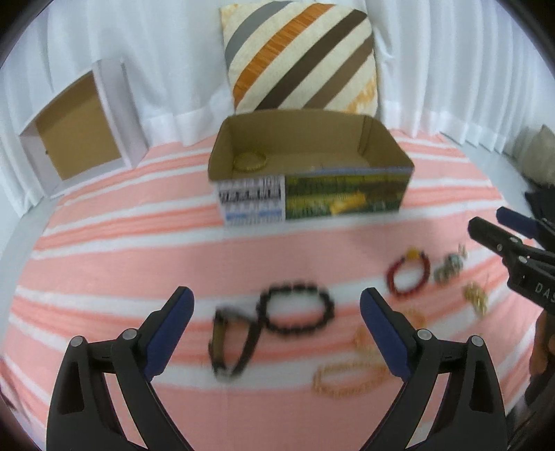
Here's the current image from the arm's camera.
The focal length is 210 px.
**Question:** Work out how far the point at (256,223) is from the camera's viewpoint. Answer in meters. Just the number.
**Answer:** 0.293

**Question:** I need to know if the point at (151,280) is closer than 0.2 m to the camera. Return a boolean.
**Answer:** false

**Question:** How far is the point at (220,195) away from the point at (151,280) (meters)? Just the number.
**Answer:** 0.144

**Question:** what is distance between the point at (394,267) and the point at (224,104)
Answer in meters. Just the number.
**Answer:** 0.514

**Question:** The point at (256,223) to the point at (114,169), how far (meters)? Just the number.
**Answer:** 0.462

